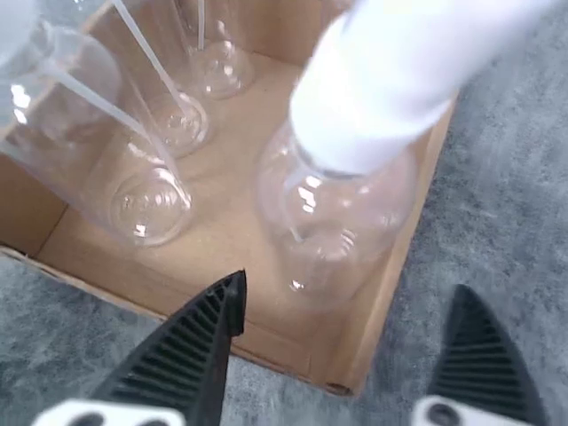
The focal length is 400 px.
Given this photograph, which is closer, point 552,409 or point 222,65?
point 552,409

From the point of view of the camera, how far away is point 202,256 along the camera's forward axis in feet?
0.63

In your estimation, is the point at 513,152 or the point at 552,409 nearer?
the point at 552,409

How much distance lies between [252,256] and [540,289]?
0.13 m

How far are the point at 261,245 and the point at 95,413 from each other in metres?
0.12

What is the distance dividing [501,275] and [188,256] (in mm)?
147

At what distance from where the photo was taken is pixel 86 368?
168 millimetres

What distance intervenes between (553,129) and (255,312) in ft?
0.61

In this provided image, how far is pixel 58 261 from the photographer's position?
19.1 cm

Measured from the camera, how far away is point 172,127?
22.1 cm

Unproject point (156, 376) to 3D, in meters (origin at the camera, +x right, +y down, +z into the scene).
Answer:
(-0.031, 0.037, 0.090)

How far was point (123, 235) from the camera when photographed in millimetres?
197

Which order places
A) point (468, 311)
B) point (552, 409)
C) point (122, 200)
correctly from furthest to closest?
1. point (122, 200)
2. point (552, 409)
3. point (468, 311)

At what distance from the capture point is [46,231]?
0.635 ft

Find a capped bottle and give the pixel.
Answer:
[342,203]

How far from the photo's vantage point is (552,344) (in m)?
0.17

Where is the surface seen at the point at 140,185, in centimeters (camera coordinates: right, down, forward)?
(-7.9, -1.5, 20.8)

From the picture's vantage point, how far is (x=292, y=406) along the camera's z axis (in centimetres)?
16.4
